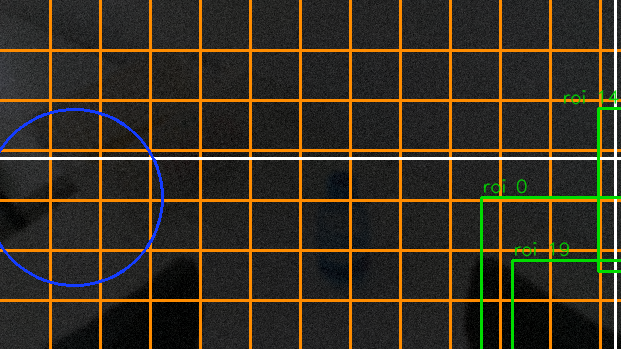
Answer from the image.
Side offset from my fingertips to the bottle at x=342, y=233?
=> right: 1.1 inches
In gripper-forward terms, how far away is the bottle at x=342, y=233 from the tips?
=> 12.5 inches
